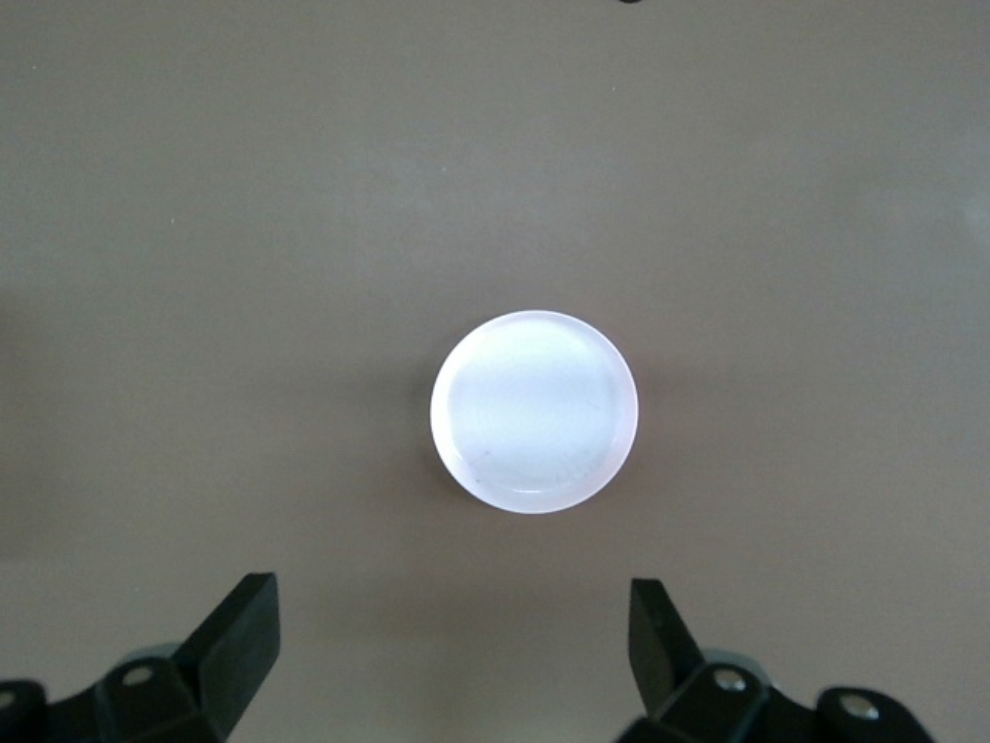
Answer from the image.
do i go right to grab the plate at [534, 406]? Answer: yes
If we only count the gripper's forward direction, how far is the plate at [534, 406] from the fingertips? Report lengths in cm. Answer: 38.1
